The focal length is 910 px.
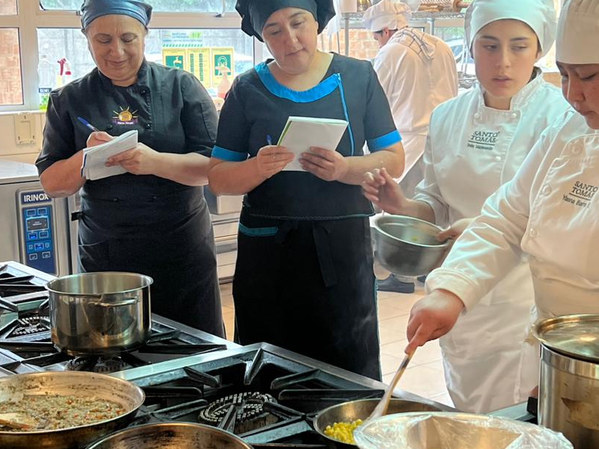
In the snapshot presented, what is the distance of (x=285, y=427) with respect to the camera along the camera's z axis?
4.71 ft

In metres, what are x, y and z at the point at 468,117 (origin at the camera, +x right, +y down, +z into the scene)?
(0.46, -0.29, 2.50)

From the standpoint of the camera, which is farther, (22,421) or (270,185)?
(270,185)

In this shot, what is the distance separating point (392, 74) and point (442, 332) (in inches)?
156

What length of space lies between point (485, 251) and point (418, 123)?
3701 millimetres

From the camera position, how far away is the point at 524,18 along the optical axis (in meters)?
2.33

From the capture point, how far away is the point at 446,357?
2541mm

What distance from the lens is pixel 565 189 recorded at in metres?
1.61

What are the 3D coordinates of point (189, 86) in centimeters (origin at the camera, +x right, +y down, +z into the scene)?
(-32, -40, 266)

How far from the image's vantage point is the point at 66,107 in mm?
2621

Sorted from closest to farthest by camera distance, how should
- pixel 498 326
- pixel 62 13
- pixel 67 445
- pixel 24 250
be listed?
pixel 67 445 < pixel 498 326 < pixel 24 250 < pixel 62 13

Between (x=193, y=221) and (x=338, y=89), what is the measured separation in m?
0.58

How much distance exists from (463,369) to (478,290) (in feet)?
3.09

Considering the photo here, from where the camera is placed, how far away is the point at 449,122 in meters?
2.56

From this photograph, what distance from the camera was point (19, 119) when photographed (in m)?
4.88

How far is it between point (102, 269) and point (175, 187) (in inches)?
12.5

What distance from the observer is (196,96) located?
2.66 meters

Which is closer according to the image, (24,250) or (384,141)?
(384,141)

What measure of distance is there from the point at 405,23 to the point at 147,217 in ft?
11.1

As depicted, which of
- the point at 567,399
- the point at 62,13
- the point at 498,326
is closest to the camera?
the point at 567,399

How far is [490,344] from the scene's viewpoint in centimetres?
240

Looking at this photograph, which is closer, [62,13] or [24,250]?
[24,250]

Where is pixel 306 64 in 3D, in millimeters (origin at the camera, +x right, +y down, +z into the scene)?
(19, -436, 2487)
